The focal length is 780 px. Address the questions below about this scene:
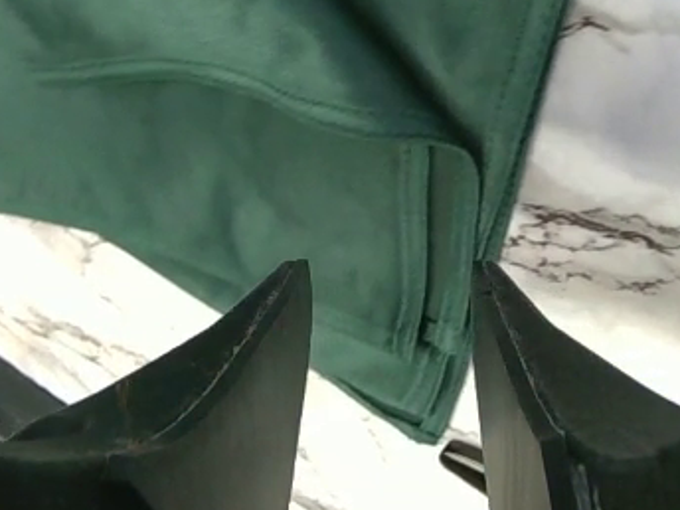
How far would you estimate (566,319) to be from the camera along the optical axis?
19.5 cm

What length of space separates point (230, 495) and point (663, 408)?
4.8cm

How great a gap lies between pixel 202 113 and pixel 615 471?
20.1 centimetres

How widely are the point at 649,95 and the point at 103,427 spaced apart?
11.5 cm

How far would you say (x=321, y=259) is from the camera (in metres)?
0.238

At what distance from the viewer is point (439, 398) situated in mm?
244

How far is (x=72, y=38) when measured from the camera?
23.8cm

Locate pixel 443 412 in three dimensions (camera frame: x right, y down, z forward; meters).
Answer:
(0.033, 0.049, 0.250)

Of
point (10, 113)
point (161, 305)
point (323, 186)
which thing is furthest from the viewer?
point (161, 305)

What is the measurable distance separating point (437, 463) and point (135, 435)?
0.709 ft

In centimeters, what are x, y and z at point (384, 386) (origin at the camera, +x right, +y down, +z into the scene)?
(1.5, 4.2, 25.4)

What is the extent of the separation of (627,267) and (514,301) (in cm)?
6.7

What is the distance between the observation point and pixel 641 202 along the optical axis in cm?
16.0

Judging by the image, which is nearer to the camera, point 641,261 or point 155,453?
point 155,453

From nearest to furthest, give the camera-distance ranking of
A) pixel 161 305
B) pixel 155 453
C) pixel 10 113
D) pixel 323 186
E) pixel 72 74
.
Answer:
pixel 155 453 < pixel 323 186 < pixel 72 74 < pixel 10 113 < pixel 161 305

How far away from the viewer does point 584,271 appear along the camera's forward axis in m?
0.182

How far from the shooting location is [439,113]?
172 millimetres

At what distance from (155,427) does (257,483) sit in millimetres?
29

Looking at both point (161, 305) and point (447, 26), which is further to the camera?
point (161, 305)

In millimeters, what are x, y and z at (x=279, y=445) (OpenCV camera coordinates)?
(-8, 28, 118)

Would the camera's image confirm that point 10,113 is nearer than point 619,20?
No

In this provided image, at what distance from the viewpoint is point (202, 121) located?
233mm

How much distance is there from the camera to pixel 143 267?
0.321 m
